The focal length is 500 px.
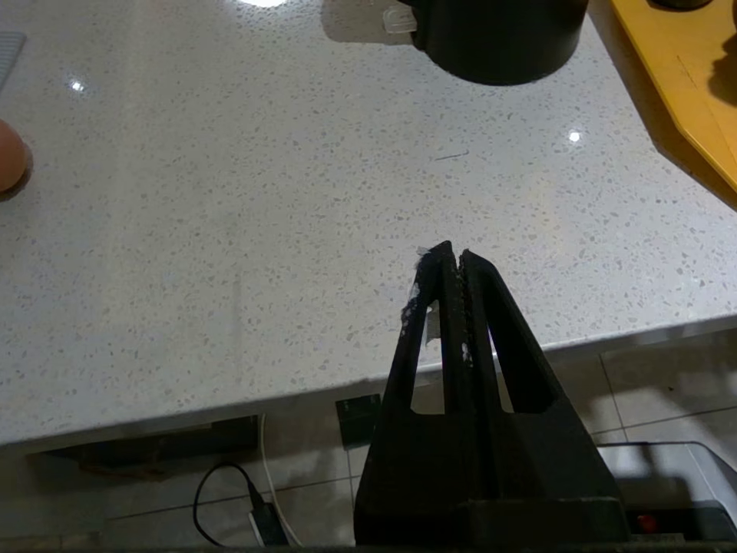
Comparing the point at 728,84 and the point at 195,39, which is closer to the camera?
the point at 728,84

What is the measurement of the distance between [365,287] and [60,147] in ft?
0.90

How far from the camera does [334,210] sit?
0.36 meters

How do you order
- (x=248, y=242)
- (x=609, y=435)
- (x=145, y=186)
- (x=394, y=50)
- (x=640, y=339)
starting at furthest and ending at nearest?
(x=609, y=435) > (x=394, y=50) > (x=145, y=186) > (x=248, y=242) > (x=640, y=339)

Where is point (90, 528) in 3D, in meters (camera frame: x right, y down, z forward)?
(-0.565, 0.515, 1.062)

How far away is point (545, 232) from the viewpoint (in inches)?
13.24

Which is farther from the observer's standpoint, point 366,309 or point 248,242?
point 248,242

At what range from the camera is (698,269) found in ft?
1.03

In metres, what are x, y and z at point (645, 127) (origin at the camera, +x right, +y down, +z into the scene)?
(0.213, -0.115, 0.369)

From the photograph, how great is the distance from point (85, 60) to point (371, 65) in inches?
9.89

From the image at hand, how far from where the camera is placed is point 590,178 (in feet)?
1.16

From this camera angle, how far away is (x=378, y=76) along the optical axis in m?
0.42

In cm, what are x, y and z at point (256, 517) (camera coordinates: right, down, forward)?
(-23.7, 51.2, 108.0)

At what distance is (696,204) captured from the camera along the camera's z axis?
0.34m

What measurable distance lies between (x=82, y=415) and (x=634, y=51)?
0.49 m

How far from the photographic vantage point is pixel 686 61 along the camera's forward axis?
393 mm

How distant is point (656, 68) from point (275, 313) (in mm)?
331

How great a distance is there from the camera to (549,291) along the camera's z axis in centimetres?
31.8

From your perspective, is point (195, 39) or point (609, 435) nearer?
point (195, 39)

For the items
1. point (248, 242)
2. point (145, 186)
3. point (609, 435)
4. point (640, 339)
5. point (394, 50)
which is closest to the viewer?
point (640, 339)

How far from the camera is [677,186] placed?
0.34 metres

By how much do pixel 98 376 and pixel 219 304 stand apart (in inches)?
3.27

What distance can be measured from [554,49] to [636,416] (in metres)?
0.99
